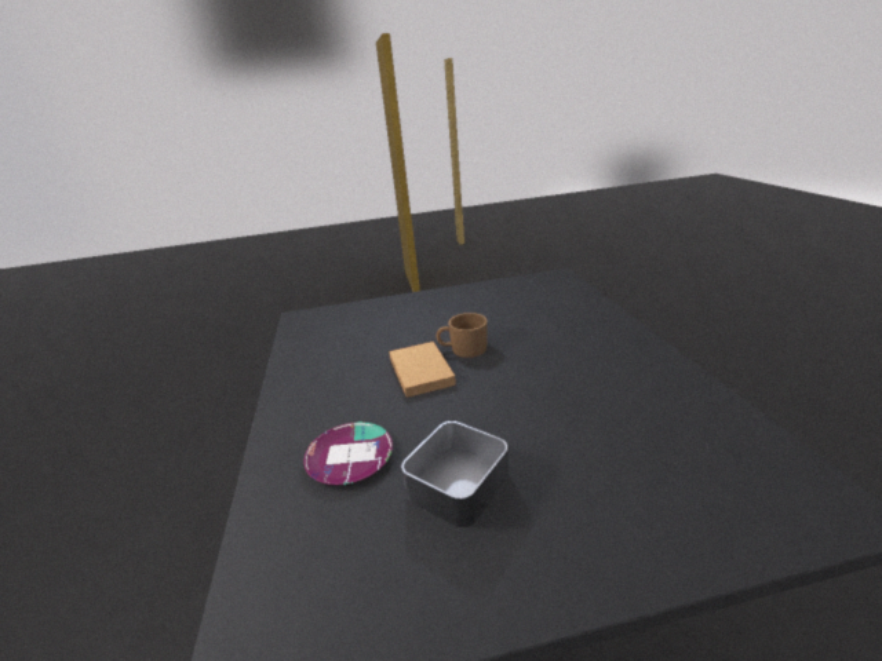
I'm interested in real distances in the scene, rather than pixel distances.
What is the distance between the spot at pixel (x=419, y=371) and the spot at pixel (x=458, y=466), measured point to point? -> approximately 27.9cm
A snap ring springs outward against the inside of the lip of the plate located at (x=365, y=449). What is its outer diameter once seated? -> approximately 14.9cm
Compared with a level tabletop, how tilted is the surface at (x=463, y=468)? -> approximately 0°
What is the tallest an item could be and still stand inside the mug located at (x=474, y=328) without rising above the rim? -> approximately 7.1cm
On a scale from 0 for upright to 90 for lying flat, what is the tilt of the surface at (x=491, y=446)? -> approximately 0°
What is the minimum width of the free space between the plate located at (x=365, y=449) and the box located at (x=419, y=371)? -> approximately 11.2cm
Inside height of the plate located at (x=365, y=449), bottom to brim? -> approximately 1.1cm
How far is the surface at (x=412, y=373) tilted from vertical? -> approximately 90°
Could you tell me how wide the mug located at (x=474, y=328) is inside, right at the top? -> approximately 8.2cm
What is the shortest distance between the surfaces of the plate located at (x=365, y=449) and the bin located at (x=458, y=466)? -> approximately 5.9cm
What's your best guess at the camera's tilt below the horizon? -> approximately 28°
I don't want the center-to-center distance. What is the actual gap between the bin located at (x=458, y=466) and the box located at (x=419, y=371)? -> approximately 18.0cm
